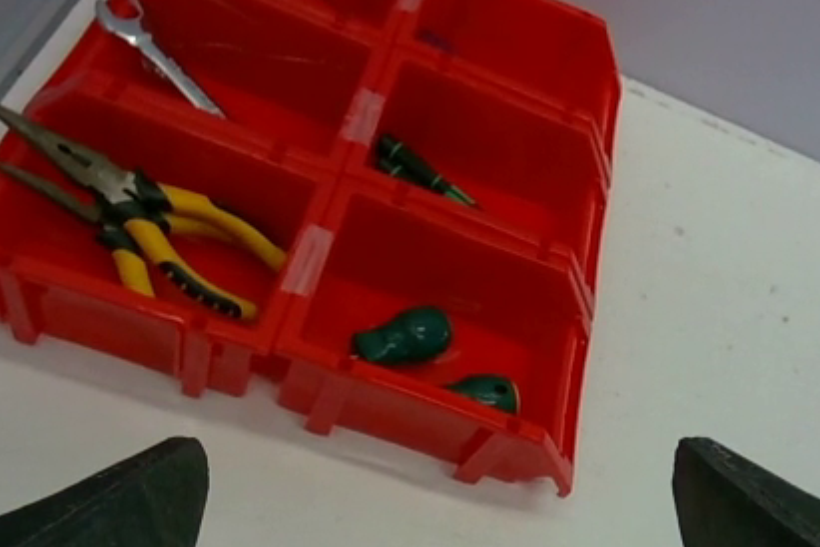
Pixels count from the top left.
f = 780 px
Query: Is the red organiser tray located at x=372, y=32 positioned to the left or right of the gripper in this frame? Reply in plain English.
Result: In the photo, the red organiser tray is found to the left of the gripper.
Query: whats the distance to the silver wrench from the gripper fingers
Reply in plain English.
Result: From the end effector fingertips to the silver wrench it is 42.9 cm.
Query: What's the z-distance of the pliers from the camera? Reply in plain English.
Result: In camera coordinates, the pliers have a depth of 40.3 cm.
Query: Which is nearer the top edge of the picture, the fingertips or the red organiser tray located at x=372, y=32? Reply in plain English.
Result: The red organiser tray located at x=372, y=32 is nearer the top of the picture than the fingertips.
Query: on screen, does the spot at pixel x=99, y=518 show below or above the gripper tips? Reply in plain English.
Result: In the camera image, the spot at pixel x=99, y=518 is below the gripper tips.
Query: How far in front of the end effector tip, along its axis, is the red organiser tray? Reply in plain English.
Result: Depth-wise, along the approach, the red organiser tray lies in front of the fingers by 38.9 cm.
